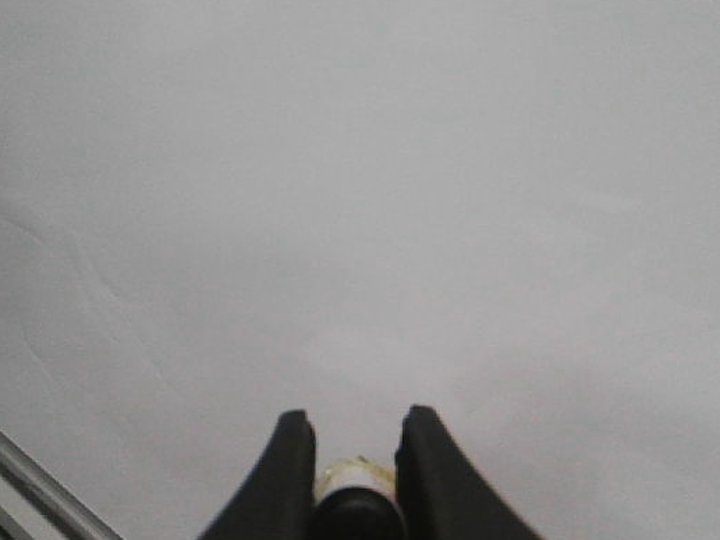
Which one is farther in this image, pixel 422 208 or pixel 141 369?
pixel 141 369

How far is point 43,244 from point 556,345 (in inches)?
10.30

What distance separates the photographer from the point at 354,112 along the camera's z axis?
0.22m

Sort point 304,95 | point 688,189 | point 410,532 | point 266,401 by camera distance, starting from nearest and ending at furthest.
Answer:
point 410,532 → point 688,189 → point 304,95 → point 266,401

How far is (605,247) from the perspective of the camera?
184mm

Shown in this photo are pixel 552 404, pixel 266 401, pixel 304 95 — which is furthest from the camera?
pixel 266 401

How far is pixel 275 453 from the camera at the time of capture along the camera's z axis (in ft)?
0.32

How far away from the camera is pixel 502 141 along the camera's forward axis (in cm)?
19.3

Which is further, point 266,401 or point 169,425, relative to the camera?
point 169,425

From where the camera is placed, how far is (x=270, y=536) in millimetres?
76

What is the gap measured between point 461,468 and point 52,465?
0.37 meters

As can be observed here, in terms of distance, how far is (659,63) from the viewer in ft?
0.55

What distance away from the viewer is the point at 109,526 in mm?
370

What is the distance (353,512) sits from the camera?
91 millimetres

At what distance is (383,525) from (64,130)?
27.7cm

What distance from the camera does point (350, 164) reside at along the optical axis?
22.5cm

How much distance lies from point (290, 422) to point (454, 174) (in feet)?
0.38

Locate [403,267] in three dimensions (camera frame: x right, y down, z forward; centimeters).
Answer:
(1.4, -0.1, 22.2)

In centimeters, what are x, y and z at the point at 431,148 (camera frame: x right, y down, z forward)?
(2.1, -3.7, 20.6)

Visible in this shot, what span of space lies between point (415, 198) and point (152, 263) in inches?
5.39

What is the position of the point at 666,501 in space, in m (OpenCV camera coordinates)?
(0.085, 0.064, 0.190)

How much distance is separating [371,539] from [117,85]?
0.24 metres

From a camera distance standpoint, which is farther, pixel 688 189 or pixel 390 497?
pixel 688 189
